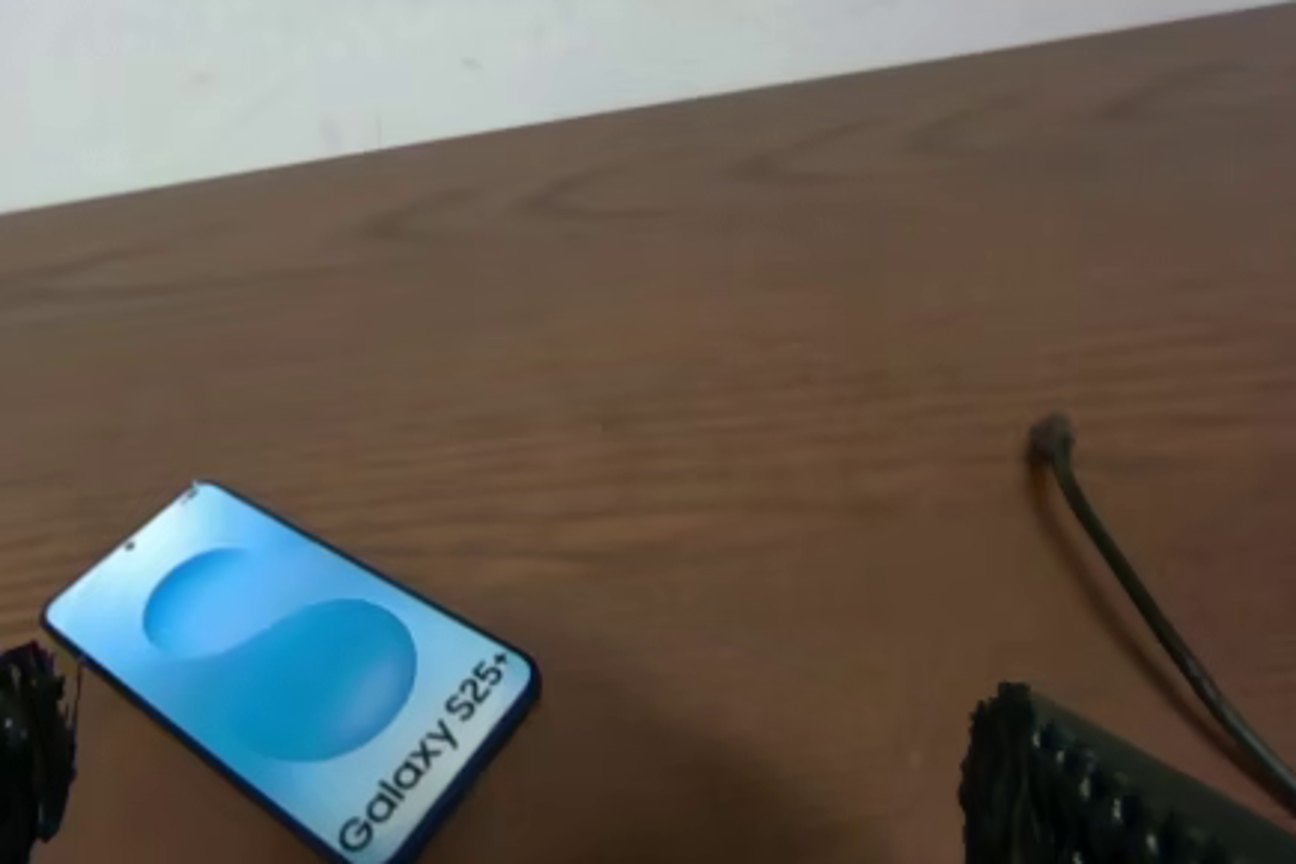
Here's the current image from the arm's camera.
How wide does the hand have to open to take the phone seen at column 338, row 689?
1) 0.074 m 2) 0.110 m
1
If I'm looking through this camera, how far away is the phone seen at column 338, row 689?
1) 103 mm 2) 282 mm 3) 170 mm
2
